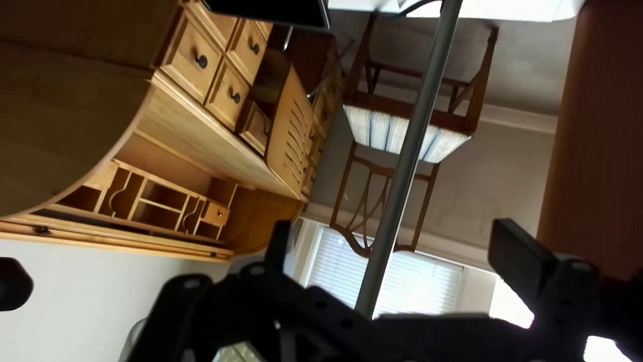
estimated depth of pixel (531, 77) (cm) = 154.7
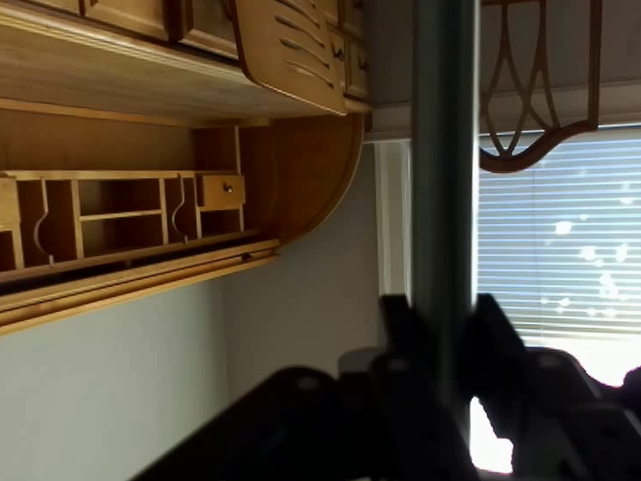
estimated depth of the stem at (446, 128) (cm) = 14.8
